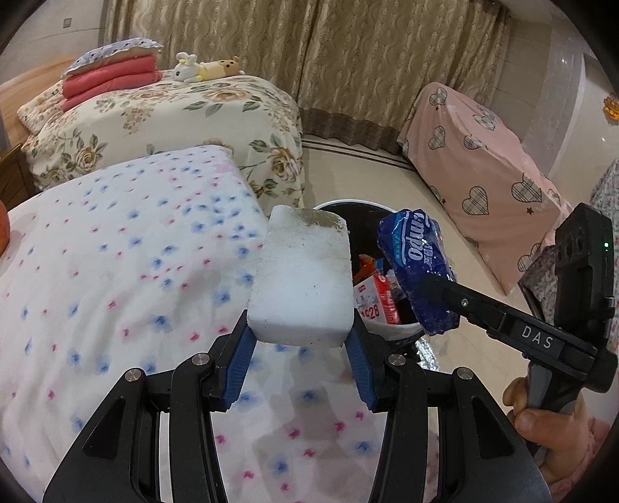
Which is nearest the camera out of the spot at <406, 126> and the spot at <447, 110>? Format: JSON
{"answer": "spot at <447, 110>"}
Which one's further back, the spot at <376, 380> or the spot at <116, 122>? Format: JSON
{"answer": "spot at <116, 122>"}
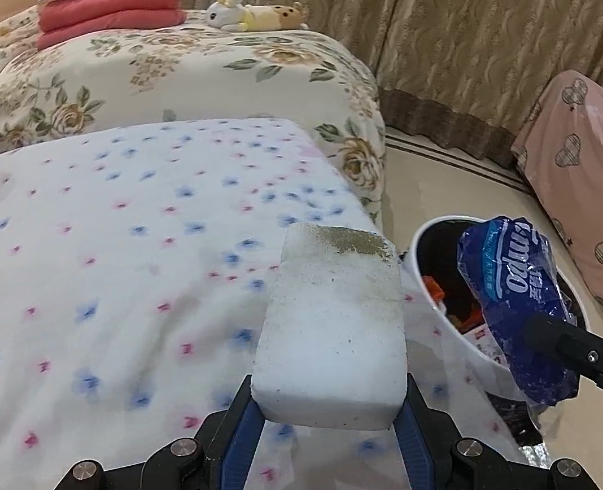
Which is nearest the camera out of the spot at <390, 346> and the spot at <521, 141>? Format: JSON
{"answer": "spot at <390, 346>"}
Which one's further back, the spot at <537, 31> or the spot at <530, 93>? Format: JSON
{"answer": "spot at <530, 93>"}
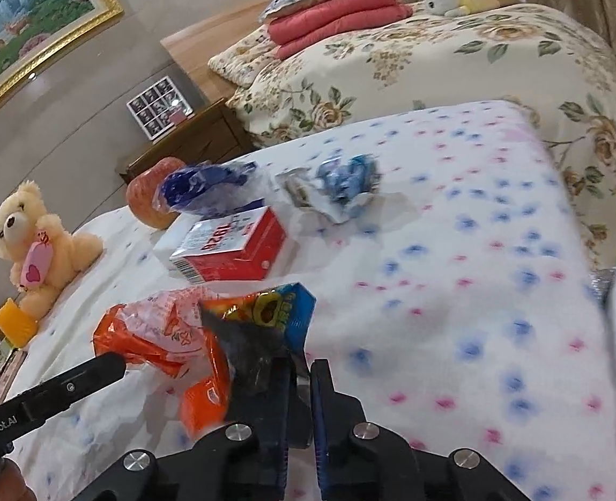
Which is nearest the camera out of the spot at <458, 41> and the spot at <437, 431>? Format: JSON
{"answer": "spot at <437, 431>"}
Which one's further back, the spot at <104, 69> or the spot at <165, 236>? Format: JSON
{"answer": "spot at <104, 69>"}
